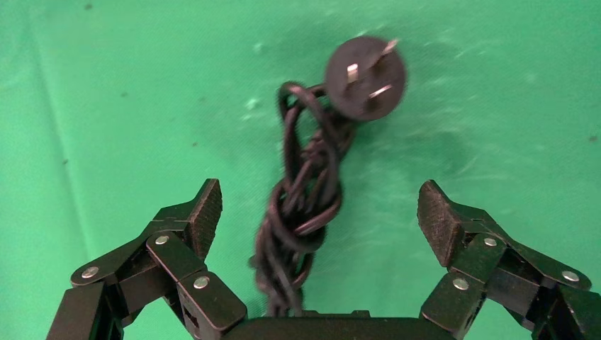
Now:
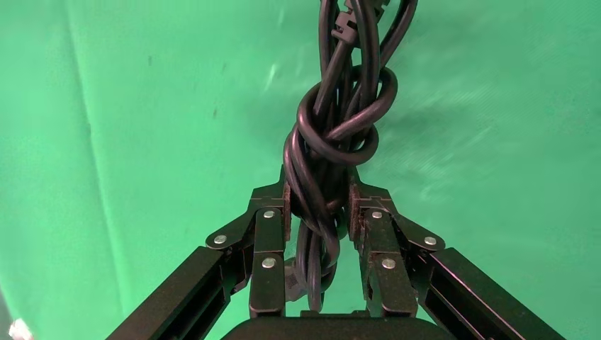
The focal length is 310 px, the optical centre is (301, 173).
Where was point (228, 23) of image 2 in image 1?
[203, 55]
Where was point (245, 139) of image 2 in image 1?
[226, 173]
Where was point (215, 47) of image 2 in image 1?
[190, 79]
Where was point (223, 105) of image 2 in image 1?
[202, 139]
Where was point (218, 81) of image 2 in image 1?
[196, 114]
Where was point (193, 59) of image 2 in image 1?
[169, 92]
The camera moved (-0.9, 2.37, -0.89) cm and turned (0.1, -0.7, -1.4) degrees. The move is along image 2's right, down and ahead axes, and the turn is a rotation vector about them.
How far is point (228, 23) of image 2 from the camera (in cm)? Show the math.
Same point in image 1: (203, 55)
Lens distortion: small
Corrected for the turn = (203, 55) rotated by (-0.1, 0.7, 1.4) degrees = (210, 54)
Parallax in y = 54 - 23 = 31 px
Pixels from centre = 54 - 173 = -119 px
Depth = (focal length · move down - pixels from centre · move ahead) / parallax = (310 · 2.37 - (-119) · (-0.89)) / 31 = (734.7 - 105.91) / 31 = 628.79 / 31 = 20.3 cm
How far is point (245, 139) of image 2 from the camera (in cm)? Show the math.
Same point in image 1: (226, 173)
Lens distortion: small
Corrected for the turn = (226, 173) rotated by (-0.1, 0.7, 1.4) degrees = (230, 172)
Parallax in y = 172 - 139 = 33 px
Pixels from centre = 172 - 173 = -1 px
Depth = (focal length · move down - pixels from centre · move ahead) / parallax = (310 · 2.37 - (-1) · (-0.89)) / 33 = (734.7 - 0.89) / 33 = 733.81 / 33 = 22.2 cm
